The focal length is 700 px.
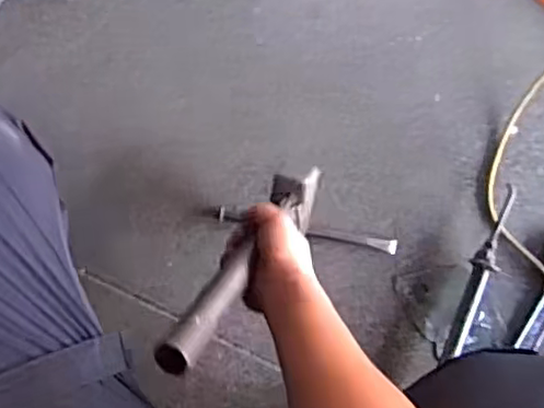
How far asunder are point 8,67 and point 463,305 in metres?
0.66

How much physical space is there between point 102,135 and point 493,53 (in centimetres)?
53.2

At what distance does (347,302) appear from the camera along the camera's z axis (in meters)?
0.92

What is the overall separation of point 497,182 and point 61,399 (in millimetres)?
607

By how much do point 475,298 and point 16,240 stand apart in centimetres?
56.9

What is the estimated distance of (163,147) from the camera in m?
0.93

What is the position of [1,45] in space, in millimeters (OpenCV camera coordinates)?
(-347, -204, 909)

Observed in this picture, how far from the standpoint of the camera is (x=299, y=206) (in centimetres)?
80.3

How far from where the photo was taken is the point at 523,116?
926 millimetres

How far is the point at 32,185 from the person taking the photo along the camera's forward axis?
577 mm

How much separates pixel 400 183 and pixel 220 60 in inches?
11.32

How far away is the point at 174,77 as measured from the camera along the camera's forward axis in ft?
3.03

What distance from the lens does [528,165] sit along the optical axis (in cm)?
92.3

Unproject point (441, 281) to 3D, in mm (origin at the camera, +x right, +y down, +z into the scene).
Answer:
(219, 100, 898)

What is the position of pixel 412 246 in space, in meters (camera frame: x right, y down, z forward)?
(0.181, 0.055, 0.901)

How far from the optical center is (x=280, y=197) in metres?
0.80

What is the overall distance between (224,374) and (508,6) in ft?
2.01

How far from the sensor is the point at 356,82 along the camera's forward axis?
3.042 feet
